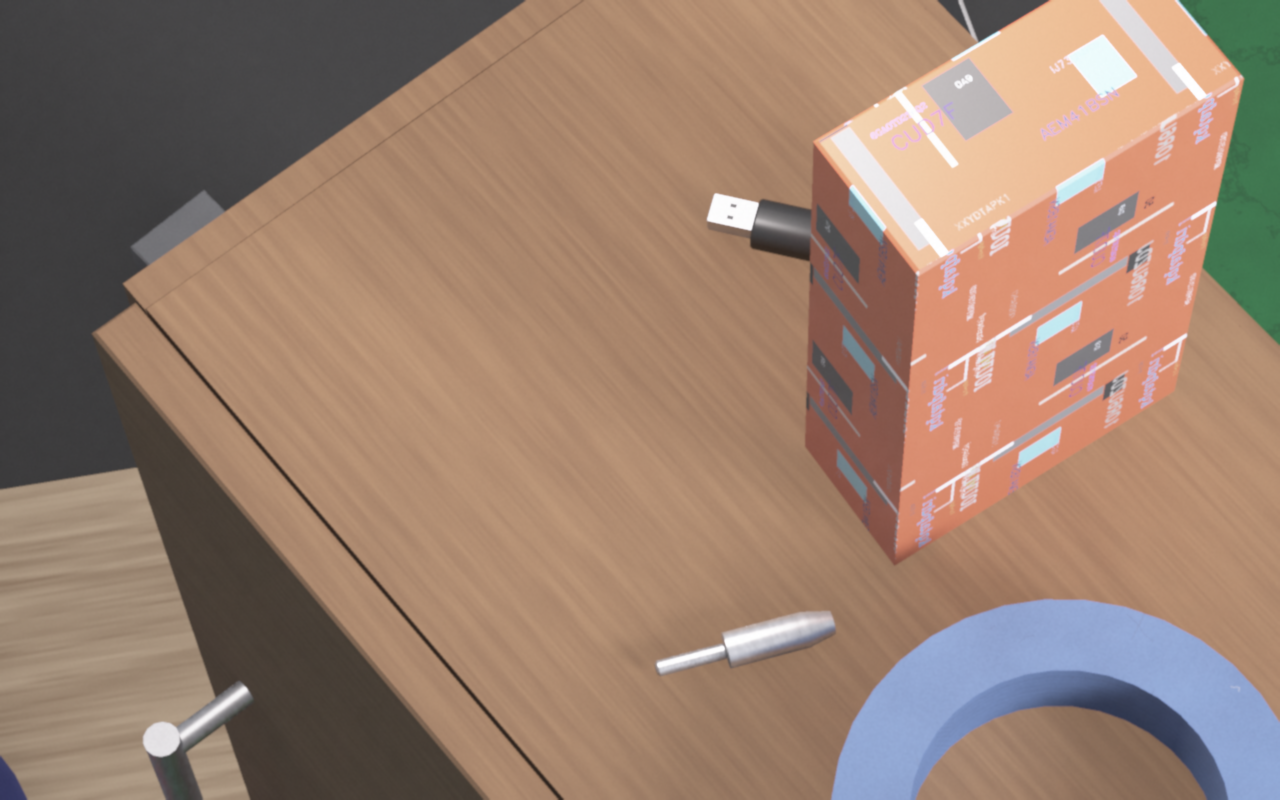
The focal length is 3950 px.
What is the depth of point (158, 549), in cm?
158.6
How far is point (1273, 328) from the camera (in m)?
2.456
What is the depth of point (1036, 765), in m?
0.963
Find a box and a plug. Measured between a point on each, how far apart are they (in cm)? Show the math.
Box: pixel (1009, 258), depth ≈ 86.6 cm
Plug: pixel (764, 225), depth ≈ 101.5 cm
Offset in the image plane ≈ 5.1 cm
Depth offset = 101.5 - 86.6 = 14.9 cm
Distance = sqrt(offset in the image plane^2 + depth offset^2) = sqrt(5.1^2 + 14.9^2) = 15.7 cm
